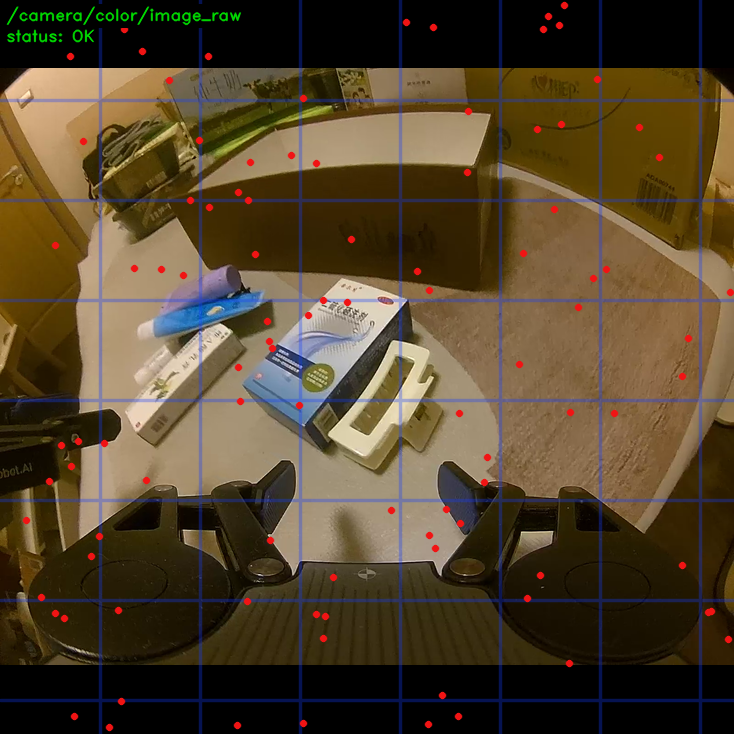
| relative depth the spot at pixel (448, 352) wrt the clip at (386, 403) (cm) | 4.0 |
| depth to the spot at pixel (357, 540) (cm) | 19.7 |
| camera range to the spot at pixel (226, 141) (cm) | 51.5 |
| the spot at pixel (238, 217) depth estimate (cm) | 30.3 |
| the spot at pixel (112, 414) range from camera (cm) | 16.1 |
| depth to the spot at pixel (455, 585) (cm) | 5.5 |
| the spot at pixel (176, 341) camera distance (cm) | 31.4 |
